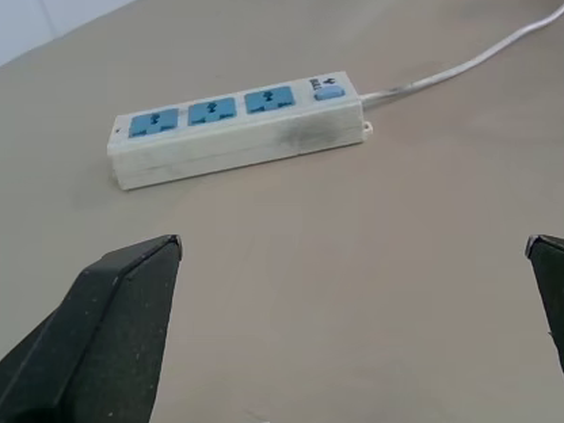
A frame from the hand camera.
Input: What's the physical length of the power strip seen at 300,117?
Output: About 0.165 metres
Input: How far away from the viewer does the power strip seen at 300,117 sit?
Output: About 0.345 metres
